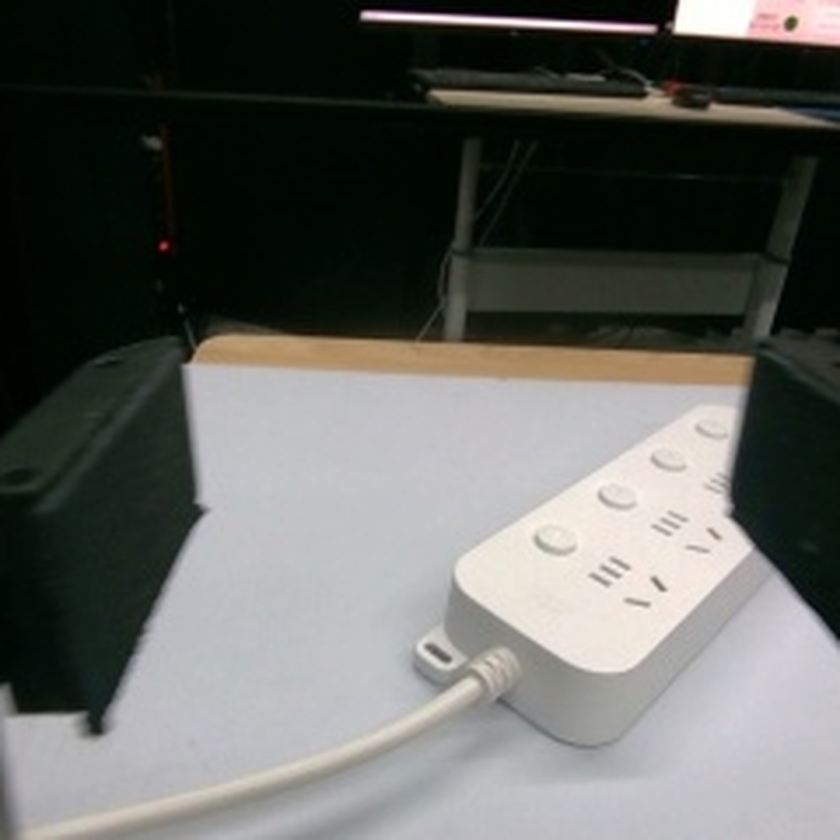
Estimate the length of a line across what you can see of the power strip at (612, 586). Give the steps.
True size ≈ 7.9 cm
Endpoints: (556, 498), (671, 678)
Apparent size = √((671 − 556)² + (678 − 498)²) = 214 px
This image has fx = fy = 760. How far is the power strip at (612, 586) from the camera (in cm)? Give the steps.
Distance from the camera = focal length × true size / apparent size = 760 × 7.9 / 214 = 28.1 cm
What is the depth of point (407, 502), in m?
0.357
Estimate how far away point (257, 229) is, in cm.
197.0
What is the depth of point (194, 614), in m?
0.282
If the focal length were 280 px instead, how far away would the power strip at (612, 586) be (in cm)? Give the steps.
Distance from the camera = focal length × true size / apparent size = 280 × 7.9 / 214 = 10.3 cm
